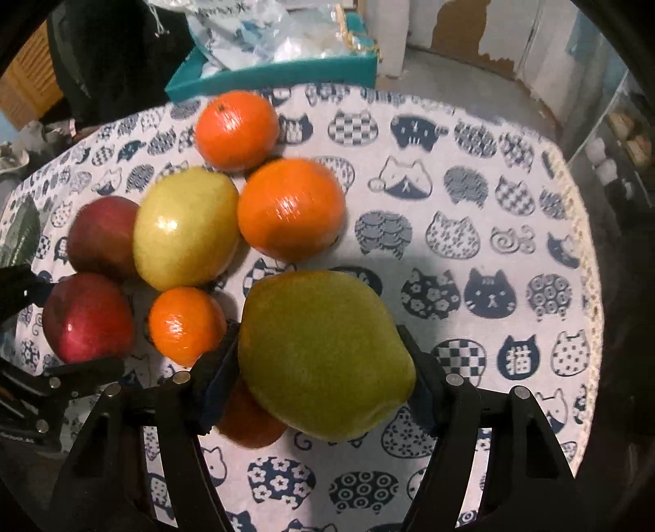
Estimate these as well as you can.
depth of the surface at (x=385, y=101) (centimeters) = 18.2
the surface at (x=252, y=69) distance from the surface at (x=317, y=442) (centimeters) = 43.8
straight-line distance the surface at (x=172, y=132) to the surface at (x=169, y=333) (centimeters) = 21.7
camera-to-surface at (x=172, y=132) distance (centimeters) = 21.4
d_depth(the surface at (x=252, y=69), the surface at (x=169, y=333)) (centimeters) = 16.3
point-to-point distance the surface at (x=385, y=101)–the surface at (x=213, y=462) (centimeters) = 30.6
